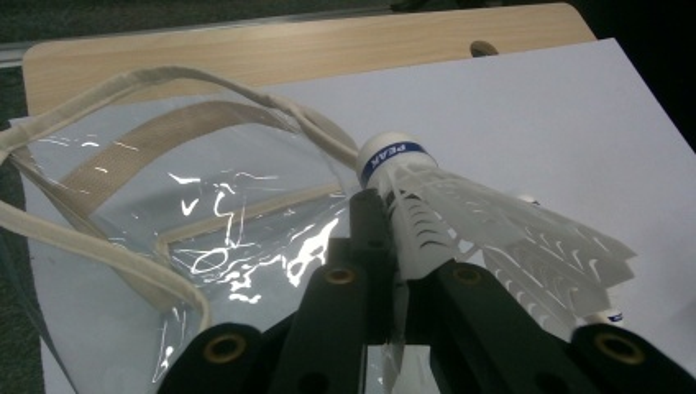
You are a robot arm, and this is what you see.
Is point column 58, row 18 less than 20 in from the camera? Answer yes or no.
No.
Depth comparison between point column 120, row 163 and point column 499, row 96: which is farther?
Point column 499, row 96 is deeper.
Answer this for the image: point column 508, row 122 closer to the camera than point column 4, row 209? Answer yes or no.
No.
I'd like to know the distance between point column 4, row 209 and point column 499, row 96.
19.0 in
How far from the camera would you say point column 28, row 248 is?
Estimated at 10.7 in.
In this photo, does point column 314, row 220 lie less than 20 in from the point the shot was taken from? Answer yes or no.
Yes.
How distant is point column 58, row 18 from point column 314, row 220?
My estimate is 48.2 in.
